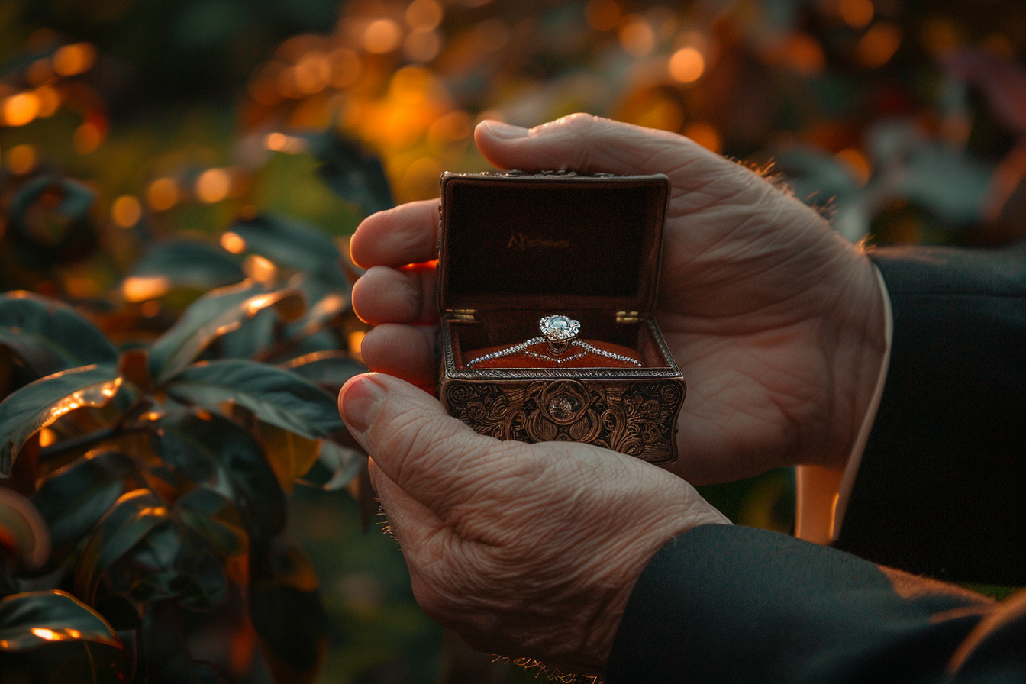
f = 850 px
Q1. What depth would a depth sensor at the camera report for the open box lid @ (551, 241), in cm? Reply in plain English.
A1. From the viewpoint of this photo, the open box lid @ (551, 241) is 25.8 centimetres away.

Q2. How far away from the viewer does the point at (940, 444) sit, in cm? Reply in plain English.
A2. Seen from the camera, the point at (940, 444) lies at a depth of 25.5 centimetres.

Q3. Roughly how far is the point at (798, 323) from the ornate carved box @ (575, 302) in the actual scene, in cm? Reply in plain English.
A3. A straight line from the point at (798, 323) to the ornate carved box @ (575, 302) would be 7.4 centimetres long.

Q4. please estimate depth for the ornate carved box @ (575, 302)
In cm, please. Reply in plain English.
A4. From the viewpoint of this photo, the ornate carved box @ (575, 302) is 26.8 centimetres away.

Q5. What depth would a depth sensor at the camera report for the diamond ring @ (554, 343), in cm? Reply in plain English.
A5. From where the picture was taken, the diamond ring @ (554, 343) is about 25.6 centimetres away.

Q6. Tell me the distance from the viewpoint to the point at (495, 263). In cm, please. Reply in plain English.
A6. From the viewpoint of this photo, the point at (495, 263) is 26.0 centimetres away.

